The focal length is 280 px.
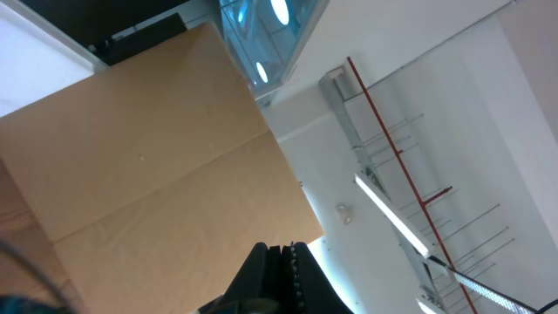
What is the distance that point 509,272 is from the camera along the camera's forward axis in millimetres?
3082

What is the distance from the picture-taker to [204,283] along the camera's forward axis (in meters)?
0.94

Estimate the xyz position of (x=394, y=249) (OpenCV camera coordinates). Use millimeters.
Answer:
(1460, 1188, 3629)

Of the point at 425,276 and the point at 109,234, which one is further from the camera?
the point at 425,276

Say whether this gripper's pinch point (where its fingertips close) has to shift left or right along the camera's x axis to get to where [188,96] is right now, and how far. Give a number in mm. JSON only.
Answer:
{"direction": "left", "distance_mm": 299}

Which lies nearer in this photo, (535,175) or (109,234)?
(109,234)

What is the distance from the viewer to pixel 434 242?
3315 millimetres

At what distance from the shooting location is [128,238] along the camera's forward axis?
2.981ft

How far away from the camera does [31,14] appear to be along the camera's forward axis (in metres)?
0.63

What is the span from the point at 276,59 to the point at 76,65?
2.60 meters

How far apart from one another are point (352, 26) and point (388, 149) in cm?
186.9

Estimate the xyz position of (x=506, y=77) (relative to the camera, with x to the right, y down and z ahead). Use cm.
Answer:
(178.6, -63.6, 222.3)

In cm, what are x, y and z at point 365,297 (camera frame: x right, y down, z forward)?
(107.5, 177.9, 357.2)

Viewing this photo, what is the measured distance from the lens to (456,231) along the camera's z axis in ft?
10.93

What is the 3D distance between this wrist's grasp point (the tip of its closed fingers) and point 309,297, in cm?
3.6

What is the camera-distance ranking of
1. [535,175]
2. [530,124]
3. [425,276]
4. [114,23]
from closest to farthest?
1. [114,23]
2. [530,124]
3. [535,175]
4. [425,276]

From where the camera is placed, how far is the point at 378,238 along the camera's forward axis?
3609mm

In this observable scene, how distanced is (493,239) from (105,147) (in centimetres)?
375.2

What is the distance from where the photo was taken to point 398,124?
3.41m

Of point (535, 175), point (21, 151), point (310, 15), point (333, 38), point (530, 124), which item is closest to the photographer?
point (21, 151)

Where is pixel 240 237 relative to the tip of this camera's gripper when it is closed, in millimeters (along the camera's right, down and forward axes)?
(-136, 236, 857)

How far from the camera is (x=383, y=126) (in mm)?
3386

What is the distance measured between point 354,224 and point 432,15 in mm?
2429

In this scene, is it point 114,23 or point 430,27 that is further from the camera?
point 430,27

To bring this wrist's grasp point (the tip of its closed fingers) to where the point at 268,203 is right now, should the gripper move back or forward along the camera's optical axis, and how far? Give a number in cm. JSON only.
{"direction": "forward", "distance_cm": 86.8}

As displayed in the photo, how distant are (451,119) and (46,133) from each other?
3194 mm

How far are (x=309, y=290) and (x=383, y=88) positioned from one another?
12.012 ft
